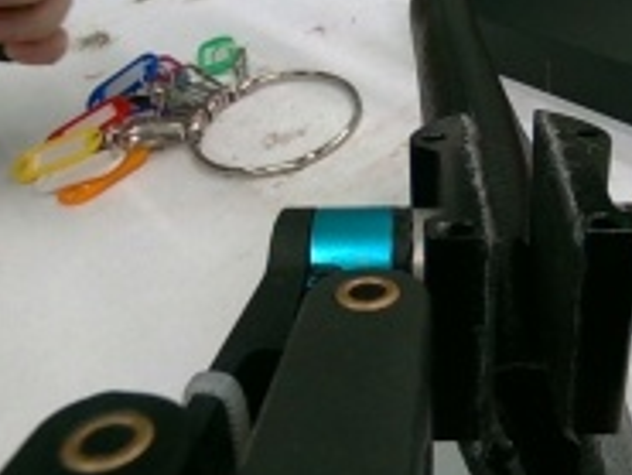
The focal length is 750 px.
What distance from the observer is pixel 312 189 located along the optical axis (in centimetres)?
32.6

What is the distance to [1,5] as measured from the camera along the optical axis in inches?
13.39

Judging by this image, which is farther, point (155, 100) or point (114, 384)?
point (155, 100)

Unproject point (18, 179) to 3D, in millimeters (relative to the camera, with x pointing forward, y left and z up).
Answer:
(392, 142, 29)

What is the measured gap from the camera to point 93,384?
0.272 metres

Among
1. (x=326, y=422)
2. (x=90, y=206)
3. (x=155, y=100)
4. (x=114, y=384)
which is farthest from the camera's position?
(x=155, y=100)

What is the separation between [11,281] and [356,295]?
11.16 inches

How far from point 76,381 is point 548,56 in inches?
9.11

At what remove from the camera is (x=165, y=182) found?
358 mm

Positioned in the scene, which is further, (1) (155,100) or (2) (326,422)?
(1) (155,100)

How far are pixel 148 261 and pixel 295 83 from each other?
13.8cm

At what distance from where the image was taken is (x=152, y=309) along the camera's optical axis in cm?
29.3

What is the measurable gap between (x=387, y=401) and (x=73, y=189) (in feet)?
1.091

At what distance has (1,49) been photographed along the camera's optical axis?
0.365 metres

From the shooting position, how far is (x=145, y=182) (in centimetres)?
36.3

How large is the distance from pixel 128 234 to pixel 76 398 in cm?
8.6

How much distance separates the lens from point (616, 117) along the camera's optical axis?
1.006 feet

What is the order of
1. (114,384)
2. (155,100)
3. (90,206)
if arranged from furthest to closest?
(155,100) → (90,206) → (114,384)

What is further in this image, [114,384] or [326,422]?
[114,384]

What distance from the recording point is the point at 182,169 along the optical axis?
1.193ft

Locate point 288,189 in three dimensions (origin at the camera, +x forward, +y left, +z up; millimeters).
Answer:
(330, 11, 21)

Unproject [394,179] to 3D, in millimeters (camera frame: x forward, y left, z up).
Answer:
(317, -34, 25)

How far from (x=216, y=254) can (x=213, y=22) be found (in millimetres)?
236
